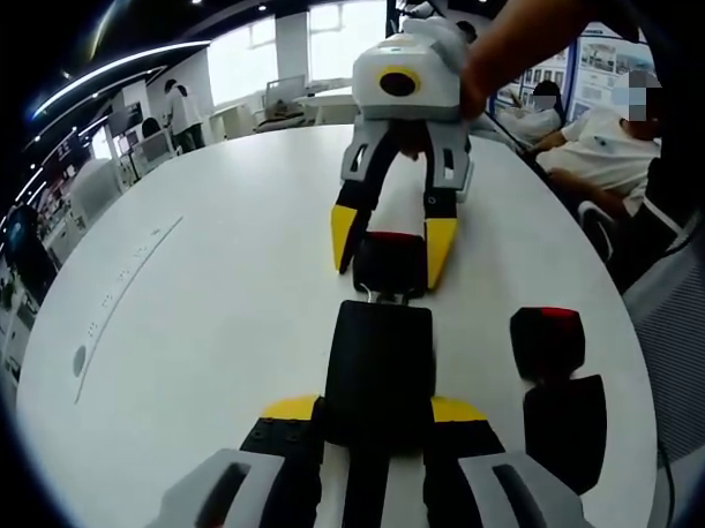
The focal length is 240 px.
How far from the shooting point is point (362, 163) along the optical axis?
18.4 cm

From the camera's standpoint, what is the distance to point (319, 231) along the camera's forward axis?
0.232 meters

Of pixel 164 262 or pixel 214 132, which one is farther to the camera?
pixel 214 132

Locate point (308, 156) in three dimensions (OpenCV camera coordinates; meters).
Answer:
(-0.079, -0.191, 0.398)

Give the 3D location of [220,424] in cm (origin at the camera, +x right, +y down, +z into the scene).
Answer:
(-8.2, 9.4, 10.8)

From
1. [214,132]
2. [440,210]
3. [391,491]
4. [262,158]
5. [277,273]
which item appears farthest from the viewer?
[214,132]

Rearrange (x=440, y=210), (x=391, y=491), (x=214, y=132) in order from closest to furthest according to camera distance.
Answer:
1. (x=391, y=491)
2. (x=440, y=210)
3. (x=214, y=132)

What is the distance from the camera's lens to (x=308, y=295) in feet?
0.579

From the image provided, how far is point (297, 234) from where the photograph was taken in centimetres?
23.0

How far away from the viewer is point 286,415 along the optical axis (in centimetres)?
8.1

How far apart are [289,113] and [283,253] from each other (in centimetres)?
254.6

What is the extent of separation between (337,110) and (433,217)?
2112 millimetres

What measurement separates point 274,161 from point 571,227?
489 millimetres

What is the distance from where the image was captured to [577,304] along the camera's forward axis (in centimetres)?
14.8

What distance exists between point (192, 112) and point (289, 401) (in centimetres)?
368.2

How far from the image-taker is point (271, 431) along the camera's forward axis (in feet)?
0.232

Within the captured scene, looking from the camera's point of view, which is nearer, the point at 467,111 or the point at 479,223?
the point at 467,111

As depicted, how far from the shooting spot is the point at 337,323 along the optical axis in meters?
0.118

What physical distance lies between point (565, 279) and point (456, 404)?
190mm

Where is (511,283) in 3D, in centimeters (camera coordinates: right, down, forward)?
(13.3, 1.4, 17.2)

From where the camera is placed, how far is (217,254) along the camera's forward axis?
0.725 ft

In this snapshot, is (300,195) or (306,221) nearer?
(306,221)

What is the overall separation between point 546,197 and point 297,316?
0.395 metres
